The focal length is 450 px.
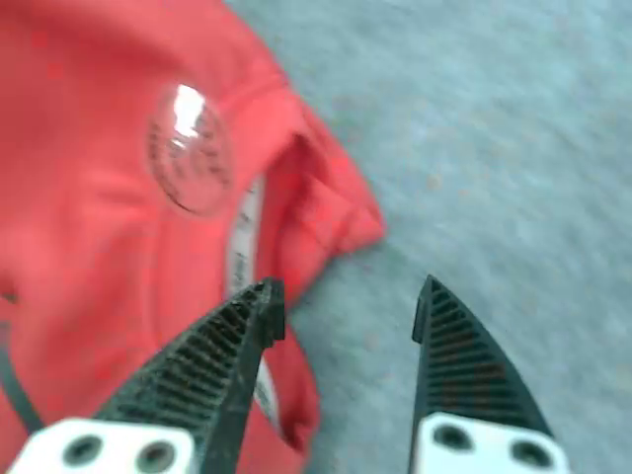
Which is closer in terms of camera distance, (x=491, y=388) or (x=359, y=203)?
(x=491, y=388)

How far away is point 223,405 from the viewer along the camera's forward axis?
87 mm

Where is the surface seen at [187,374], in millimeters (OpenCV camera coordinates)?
(-25, 29, 92)

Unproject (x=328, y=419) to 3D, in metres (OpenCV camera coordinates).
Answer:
(0.007, 0.076, 0.184)

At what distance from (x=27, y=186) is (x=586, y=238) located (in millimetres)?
210

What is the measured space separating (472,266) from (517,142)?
48 mm

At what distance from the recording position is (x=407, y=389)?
180mm

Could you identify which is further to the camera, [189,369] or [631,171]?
[631,171]

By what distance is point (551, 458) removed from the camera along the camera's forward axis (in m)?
0.07

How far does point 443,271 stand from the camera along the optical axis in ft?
0.56

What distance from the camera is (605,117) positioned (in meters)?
0.16

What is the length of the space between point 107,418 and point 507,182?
0.15m

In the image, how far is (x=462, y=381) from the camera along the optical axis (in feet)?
0.30

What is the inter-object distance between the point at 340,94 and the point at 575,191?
93 mm

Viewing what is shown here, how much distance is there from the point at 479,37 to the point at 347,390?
14.2 cm

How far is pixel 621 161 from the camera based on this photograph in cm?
16.3

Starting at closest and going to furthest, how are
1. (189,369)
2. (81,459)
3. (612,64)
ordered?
(81,459) → (189,369) → (612,64)

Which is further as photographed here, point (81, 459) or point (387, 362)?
point (387, 362)

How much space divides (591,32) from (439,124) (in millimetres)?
60

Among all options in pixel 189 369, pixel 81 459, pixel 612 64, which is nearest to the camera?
pixel 81 459

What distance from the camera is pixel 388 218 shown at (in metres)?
0.17

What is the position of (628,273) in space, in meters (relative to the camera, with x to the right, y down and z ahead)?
(0.119, 0.015, 0.169)

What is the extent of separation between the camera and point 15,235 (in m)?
0.17
